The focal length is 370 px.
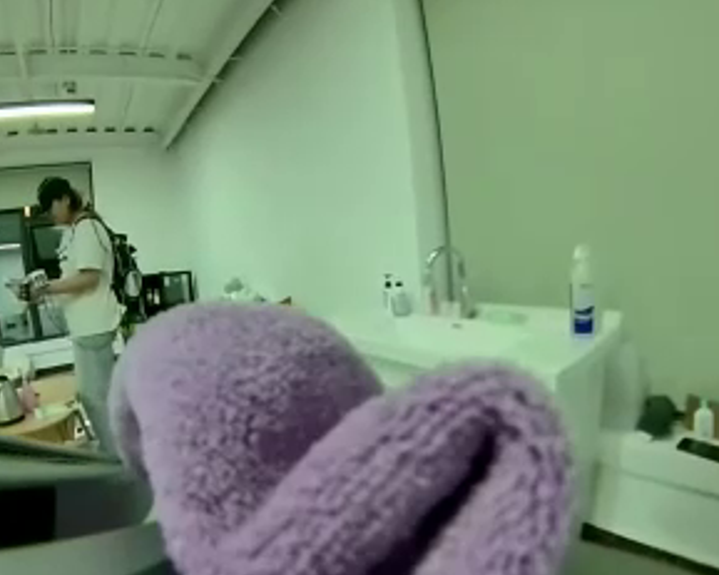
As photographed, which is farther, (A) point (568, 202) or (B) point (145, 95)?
(B) point (145, 95)

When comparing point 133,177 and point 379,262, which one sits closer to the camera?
point 379,262

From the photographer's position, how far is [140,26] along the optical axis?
7.251 feet

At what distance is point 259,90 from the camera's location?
2.438 metres

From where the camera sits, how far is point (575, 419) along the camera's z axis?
0.831 m

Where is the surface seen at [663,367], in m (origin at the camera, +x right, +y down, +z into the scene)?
(0.973, 0.244, 1.013)

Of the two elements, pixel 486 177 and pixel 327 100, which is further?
pixel 327 100

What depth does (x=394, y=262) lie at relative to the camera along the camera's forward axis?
164.7cm

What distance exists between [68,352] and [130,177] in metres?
2.256

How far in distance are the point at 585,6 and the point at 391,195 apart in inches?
40.76

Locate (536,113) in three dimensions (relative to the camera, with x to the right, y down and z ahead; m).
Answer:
(0.643, -0.633, 1.244)

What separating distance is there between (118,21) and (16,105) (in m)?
1.032

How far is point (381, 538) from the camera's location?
5.2cm

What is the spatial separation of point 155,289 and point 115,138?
1.993m

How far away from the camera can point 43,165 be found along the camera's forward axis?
3.587m

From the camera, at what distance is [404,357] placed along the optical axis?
0.953m

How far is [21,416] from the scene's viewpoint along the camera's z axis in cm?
131.9
